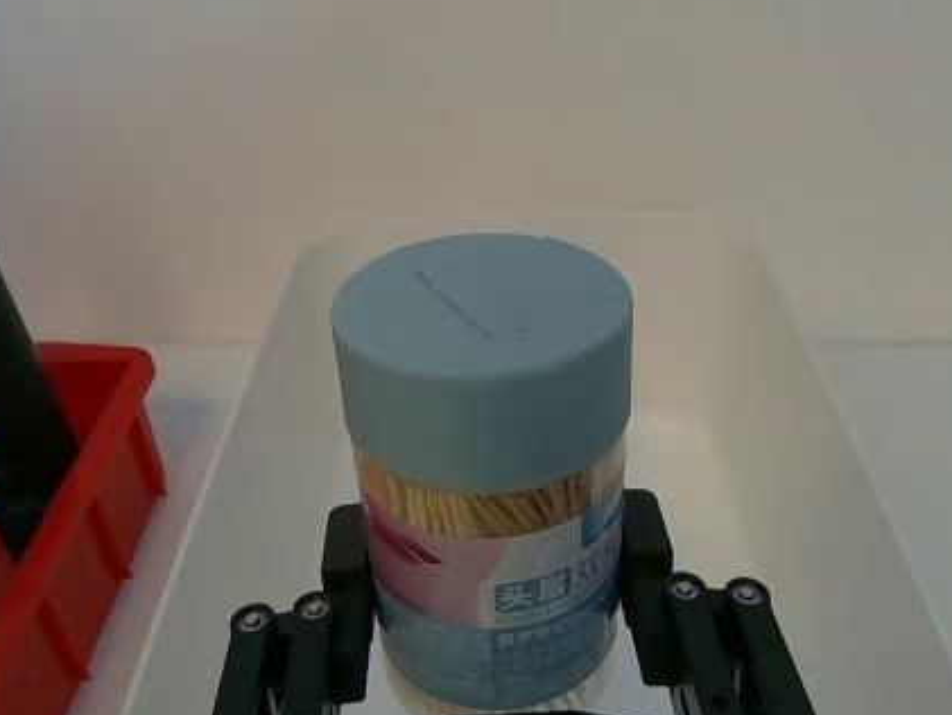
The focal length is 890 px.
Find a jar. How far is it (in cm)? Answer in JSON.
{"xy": [485, 345], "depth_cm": 12.0}
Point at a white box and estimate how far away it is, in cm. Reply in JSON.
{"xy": [740, 446], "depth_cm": 36.9}
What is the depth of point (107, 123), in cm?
44.2
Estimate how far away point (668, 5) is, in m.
0.388
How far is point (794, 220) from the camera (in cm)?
44.6
